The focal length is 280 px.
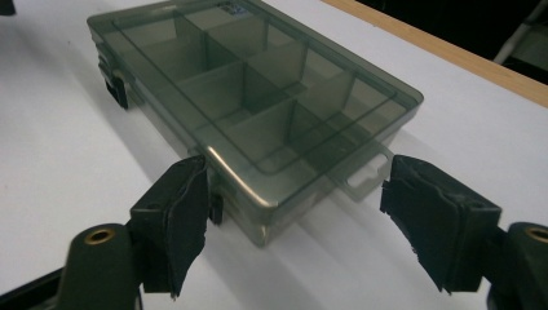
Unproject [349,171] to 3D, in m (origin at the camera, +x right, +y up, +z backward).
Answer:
(0.038, -0.008, -0.139)

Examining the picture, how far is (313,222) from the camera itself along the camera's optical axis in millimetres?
161

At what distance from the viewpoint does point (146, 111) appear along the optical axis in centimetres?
19.1

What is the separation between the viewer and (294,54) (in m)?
0.21

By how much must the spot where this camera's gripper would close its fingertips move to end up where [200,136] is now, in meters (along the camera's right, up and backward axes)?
(-0.042, 0.015, -0.017)

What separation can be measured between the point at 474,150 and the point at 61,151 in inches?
11.47

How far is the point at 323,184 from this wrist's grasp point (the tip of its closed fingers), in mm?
23

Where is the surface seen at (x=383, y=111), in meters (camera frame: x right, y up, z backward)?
(0.064, 0.025, -0.163)

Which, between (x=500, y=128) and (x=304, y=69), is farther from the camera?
(x=500, y=128)

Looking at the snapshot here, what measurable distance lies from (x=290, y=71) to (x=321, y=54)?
1.07 inches

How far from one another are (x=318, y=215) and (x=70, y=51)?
259mm

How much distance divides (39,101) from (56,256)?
13.0 cm

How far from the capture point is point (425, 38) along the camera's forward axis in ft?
1.25

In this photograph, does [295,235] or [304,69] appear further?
[304,69]

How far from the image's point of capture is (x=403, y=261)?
0.15m

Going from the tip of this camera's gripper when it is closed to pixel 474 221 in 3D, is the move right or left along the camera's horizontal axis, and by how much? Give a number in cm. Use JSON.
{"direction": "right", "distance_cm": 3.8}

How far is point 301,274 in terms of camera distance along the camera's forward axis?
142 millimetres

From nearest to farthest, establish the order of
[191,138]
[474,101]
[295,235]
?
[191,138] < [295,235] < [474,101]

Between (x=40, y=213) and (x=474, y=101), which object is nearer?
(x=40, y=213)

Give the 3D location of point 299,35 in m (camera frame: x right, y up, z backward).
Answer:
(0.019, 0.089, -0.210)

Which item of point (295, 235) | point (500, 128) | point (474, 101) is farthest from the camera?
point (474, 101)

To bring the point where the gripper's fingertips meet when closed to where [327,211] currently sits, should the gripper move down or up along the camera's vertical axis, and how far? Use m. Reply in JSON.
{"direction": "down", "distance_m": 0.027}

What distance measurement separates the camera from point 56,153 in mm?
175

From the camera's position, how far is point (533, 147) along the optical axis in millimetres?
222

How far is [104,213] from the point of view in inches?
5.99

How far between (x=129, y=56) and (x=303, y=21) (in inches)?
8.77

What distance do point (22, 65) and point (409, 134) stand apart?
12.51 inches
